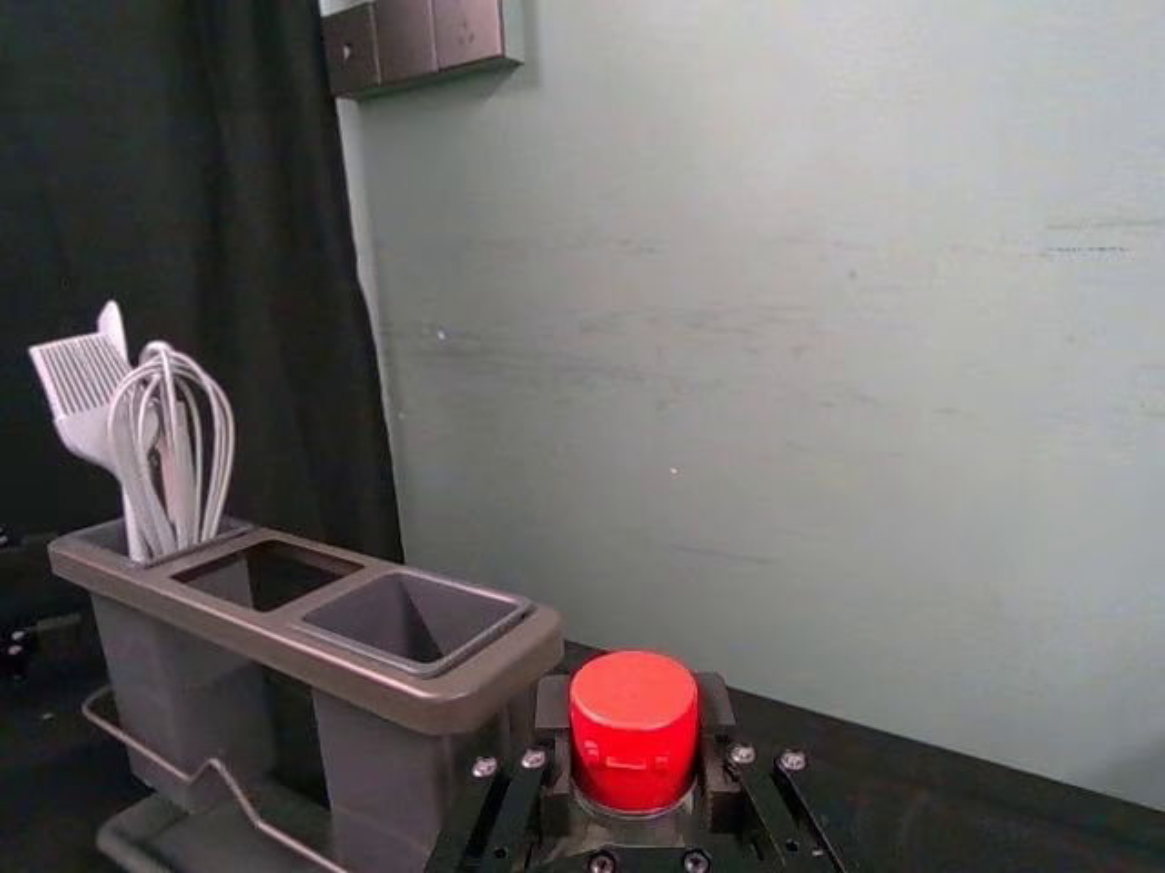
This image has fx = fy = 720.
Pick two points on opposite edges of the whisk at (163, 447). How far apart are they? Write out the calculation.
Real size ≈ 5.0 cm
Opposite edges: (113, 464), (234, 423)
Apparent size = √((234 − 113)² + (464 − 423)²) = 128 px
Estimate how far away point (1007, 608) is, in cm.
63.2
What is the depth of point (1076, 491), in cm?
58.4
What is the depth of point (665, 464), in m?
0.78
